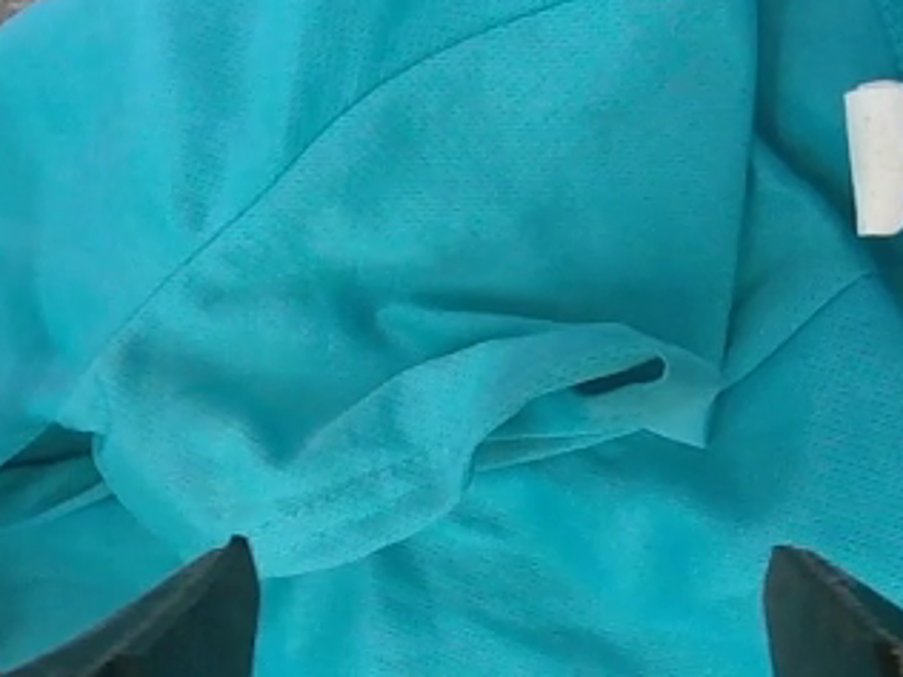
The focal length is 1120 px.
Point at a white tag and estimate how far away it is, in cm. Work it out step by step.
Location: (881, 107)
Edge pixels: (880, 81), (880, 235)
Apparent span = 235 − 81 = 154 px
True span ≈ 2.6 cm
Distance = focal length × true span / apparent span = 1120 × 2.6 / 154 = 18.9 cm
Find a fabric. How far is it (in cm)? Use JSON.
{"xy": [387, 229], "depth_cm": 22.7}
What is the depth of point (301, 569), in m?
0.226
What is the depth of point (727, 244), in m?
0.206
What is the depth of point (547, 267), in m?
0.220
